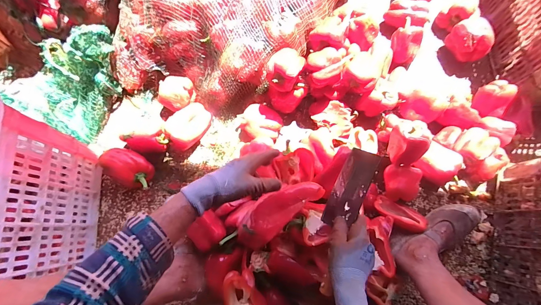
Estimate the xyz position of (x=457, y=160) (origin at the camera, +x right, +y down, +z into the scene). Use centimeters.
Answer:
(44.8, 2.0, 61.1)

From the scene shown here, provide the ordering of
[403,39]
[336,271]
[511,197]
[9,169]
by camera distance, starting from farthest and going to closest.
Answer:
1. [403,39]
2. [511,197]
3. [9,169]
4. [336,271]

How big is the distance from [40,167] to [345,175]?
0.595m

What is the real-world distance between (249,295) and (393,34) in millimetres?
778

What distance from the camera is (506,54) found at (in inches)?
28.54

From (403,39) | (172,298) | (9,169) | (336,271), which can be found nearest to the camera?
(336,271)

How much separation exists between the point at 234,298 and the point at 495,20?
1029mm

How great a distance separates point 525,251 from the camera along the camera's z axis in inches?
21.45

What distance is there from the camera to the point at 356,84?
2.135ft

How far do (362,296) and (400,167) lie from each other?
0.351m

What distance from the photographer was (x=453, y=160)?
2.026ft

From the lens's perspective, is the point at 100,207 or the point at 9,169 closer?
the point at 9,169

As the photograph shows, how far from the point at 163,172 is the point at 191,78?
0.873ft

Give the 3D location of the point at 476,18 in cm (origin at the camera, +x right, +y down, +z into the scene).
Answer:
(56.1, -36.3, 69.9)

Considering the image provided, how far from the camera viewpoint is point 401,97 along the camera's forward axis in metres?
0.687

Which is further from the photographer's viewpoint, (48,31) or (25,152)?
(48,31)

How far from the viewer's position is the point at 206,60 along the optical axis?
661mm

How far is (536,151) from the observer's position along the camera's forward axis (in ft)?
2.320

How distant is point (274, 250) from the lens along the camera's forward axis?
21.15 inches

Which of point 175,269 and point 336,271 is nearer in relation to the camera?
point 336,271

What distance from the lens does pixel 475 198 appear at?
26.71 inches

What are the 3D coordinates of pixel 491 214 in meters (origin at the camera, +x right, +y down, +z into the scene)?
(0.568, 0.160, 0.653)

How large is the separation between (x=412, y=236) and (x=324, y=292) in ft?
0.978
